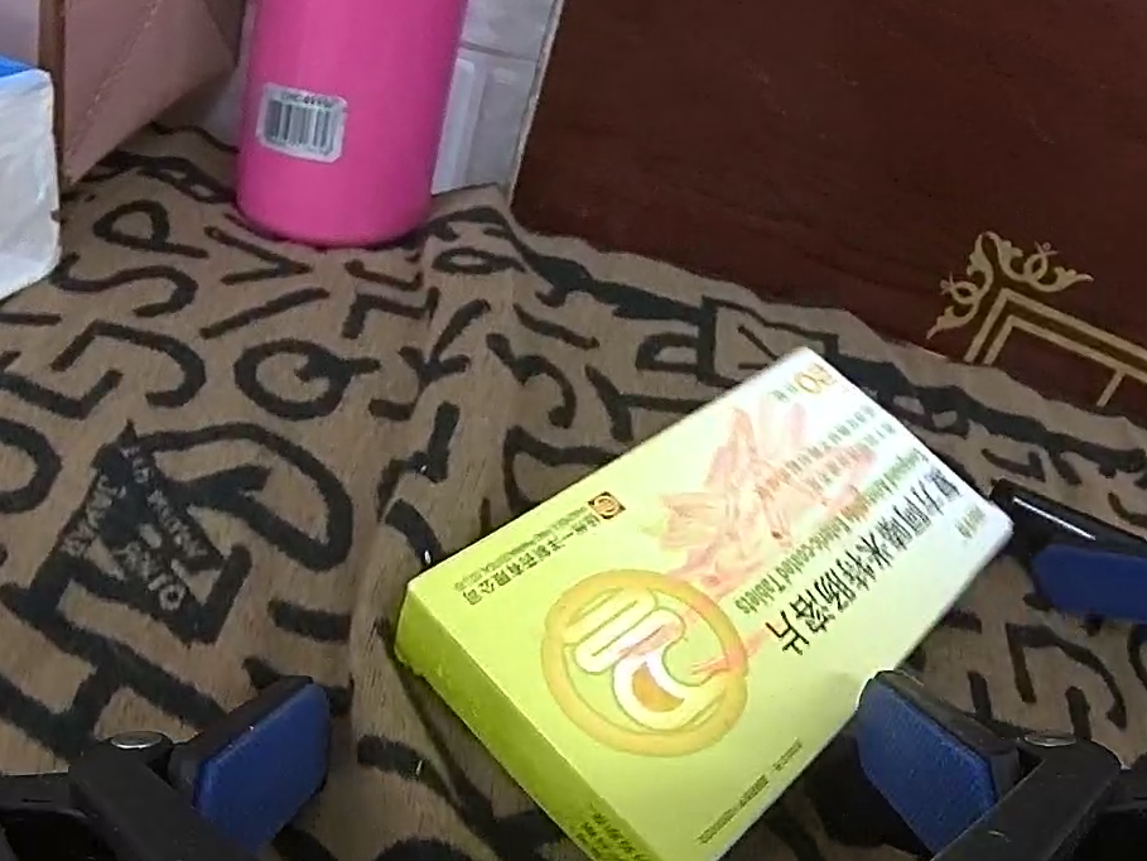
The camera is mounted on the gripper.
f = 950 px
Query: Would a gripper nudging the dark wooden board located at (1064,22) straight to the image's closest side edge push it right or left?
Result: Right
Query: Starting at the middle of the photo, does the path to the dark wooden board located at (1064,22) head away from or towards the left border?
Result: Away from
